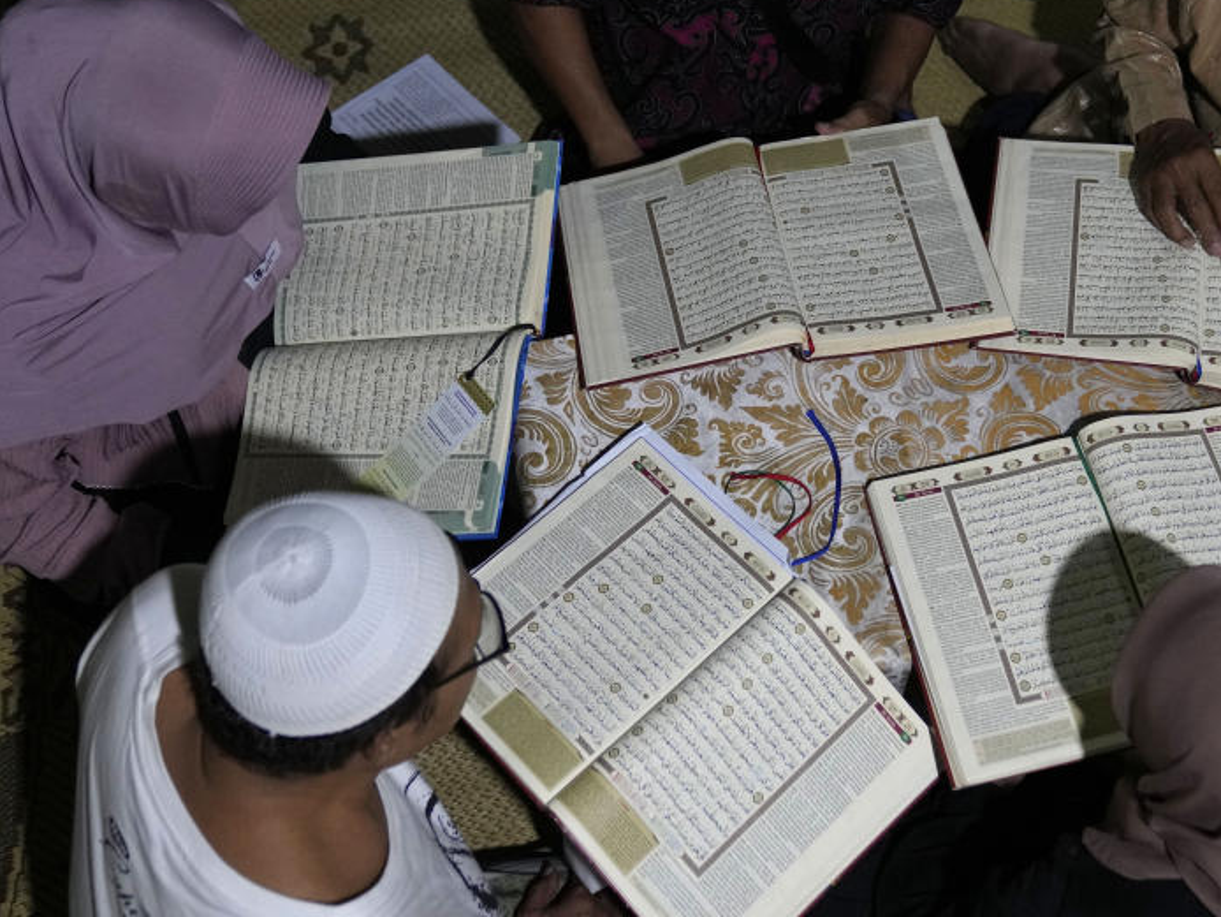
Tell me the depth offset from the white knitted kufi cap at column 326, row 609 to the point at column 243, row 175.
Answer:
1.0 ft more distance.
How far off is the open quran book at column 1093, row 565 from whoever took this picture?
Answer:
4.1 ft from the camera.
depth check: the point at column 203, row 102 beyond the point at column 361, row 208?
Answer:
no
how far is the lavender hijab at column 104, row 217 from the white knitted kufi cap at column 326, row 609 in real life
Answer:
Around 1.7 ft.
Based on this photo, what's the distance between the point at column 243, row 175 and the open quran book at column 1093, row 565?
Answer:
About 2.7 ft, straight-line.
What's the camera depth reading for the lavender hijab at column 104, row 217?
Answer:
Maybe 4.2 ft.
